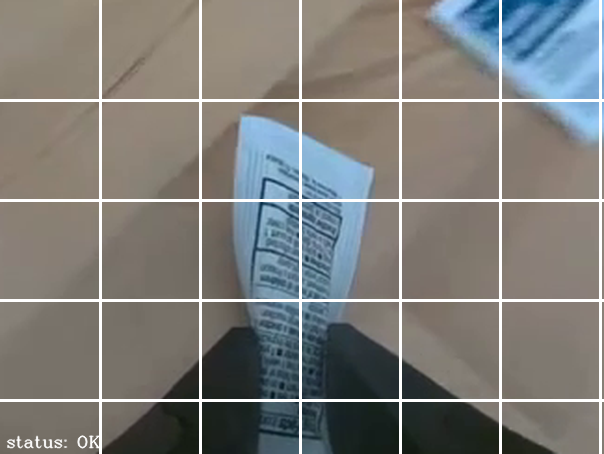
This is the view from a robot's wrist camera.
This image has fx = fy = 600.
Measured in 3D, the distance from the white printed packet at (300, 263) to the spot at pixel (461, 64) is 7 cm.
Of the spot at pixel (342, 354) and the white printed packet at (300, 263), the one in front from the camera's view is the spot at pixel (342, 354).
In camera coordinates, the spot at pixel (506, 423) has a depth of 12 cm.
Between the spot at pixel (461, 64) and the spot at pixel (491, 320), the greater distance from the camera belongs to the spot at pixel (461, 64).
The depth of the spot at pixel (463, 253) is 13 cm.
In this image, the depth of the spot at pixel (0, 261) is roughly 11 cm.
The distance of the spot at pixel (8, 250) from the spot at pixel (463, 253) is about 9 cm.
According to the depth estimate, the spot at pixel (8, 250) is 12 cm from the camera.
